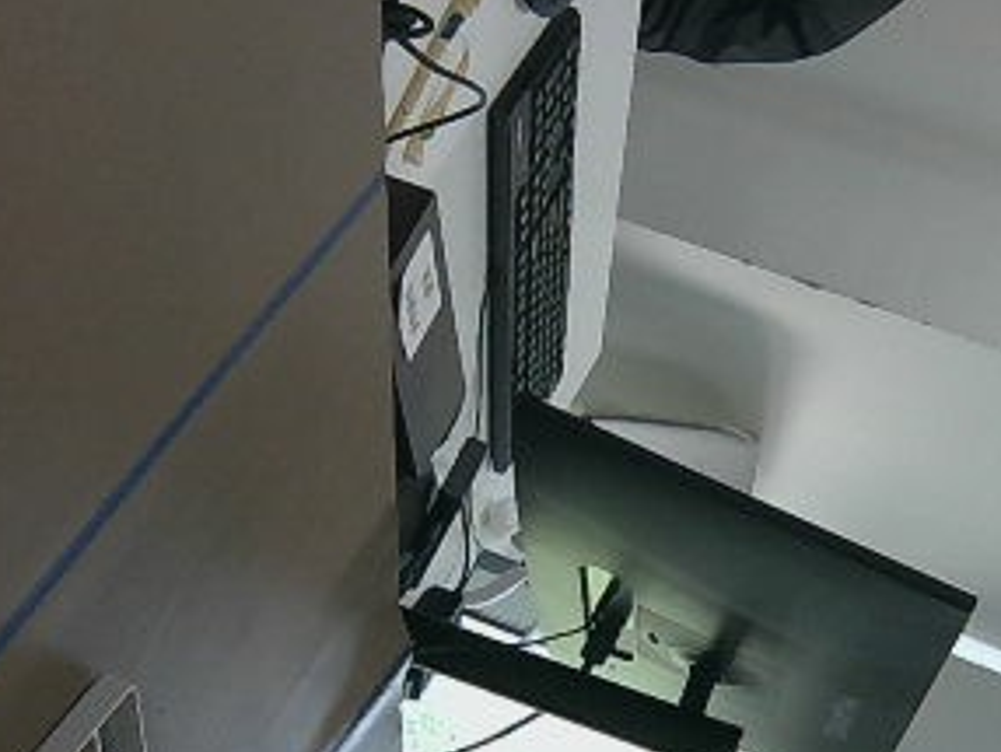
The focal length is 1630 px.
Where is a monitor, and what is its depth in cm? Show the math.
Position in the image: (705, 599)
Endpoints: (523, 523), (918, 701)
Size in the image = sqrt((918 - 523)**2 + (701 - 523)**2) = 433 px
True size ~ 31.0 cm
Distance = focal length * true size / size in the image = 1630 * 31.0 / 433 = 116.7 cm
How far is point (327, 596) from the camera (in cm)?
91.9
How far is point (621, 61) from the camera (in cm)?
148.3
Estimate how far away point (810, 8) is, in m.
1.745
